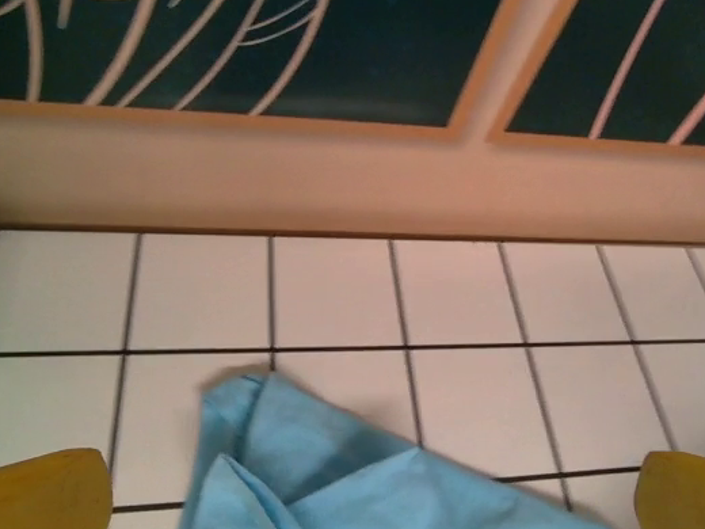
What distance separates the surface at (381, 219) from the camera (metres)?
That's 0.441 metres.
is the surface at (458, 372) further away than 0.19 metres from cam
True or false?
true
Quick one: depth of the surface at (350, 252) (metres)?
That's 0.438 metres.
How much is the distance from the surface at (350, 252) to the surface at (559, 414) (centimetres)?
About 20.3 centimetres, straight-line.
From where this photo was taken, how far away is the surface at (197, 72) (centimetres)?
The surface at (197, 72) sits about 31.4 centimetres away.
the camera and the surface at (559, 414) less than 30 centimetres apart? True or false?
false
